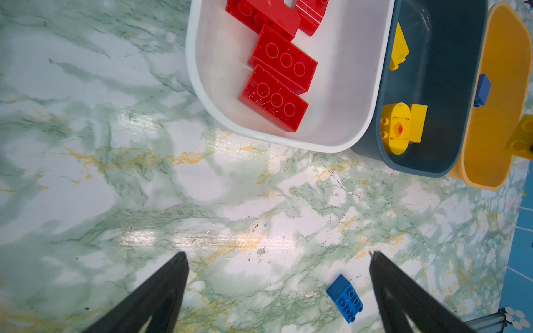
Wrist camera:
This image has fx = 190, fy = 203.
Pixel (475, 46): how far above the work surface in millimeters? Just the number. 63
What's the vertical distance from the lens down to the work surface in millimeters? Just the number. 198
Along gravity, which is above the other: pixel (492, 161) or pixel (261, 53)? pixel (492, 161)
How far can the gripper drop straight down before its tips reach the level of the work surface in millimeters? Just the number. 116
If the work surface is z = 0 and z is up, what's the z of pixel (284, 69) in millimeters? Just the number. 23
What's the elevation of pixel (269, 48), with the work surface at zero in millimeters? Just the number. 23
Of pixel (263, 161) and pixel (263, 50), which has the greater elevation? pixel (263, 50)
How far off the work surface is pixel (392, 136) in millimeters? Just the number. 34
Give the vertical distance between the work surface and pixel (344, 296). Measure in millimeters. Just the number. 20
